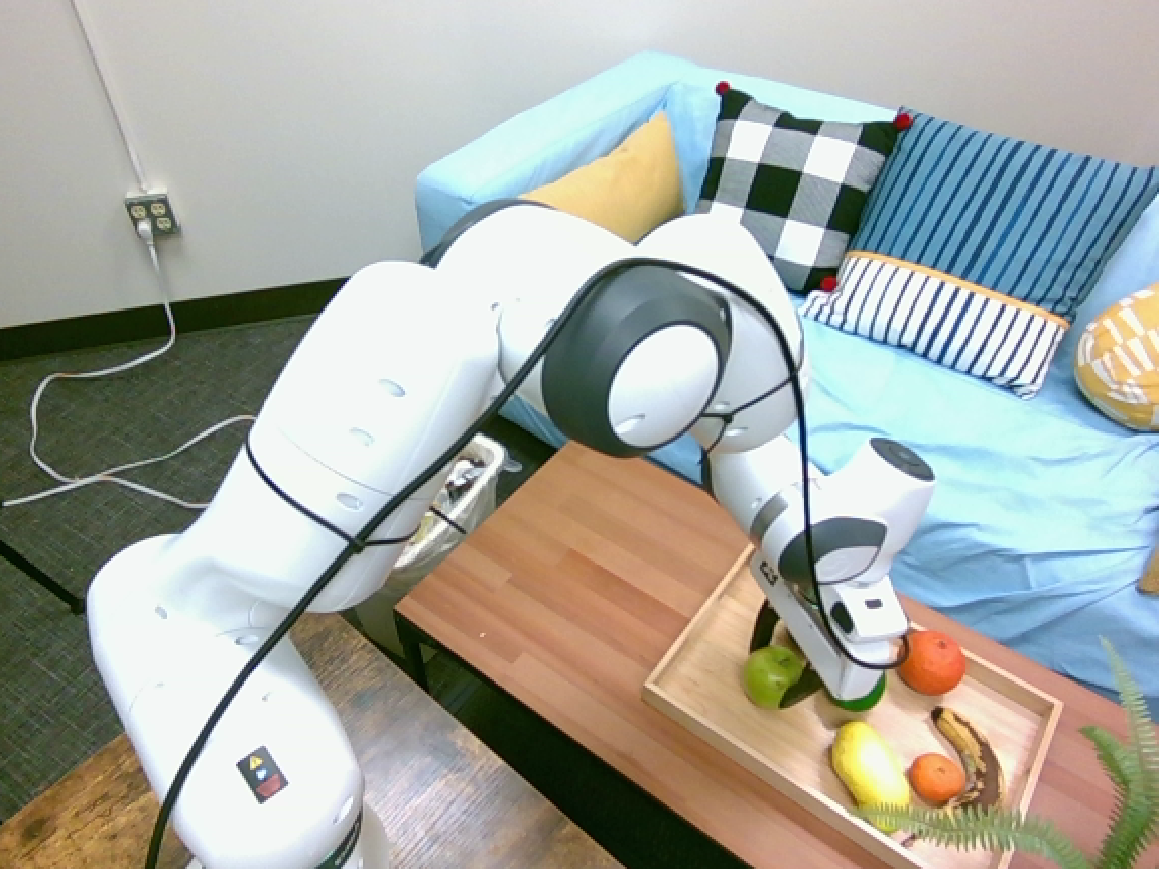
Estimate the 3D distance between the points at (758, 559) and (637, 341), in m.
0.626
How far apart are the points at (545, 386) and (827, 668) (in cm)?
57.5
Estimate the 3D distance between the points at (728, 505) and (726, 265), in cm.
35.3
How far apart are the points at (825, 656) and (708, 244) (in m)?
0.527
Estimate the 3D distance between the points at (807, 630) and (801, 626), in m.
0.010
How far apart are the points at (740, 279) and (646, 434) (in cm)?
13.3
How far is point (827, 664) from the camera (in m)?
0.836
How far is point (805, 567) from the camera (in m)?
0.719
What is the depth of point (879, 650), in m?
0.793
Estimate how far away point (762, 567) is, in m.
0.942
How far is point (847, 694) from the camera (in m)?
0.809
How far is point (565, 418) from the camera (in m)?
0.419
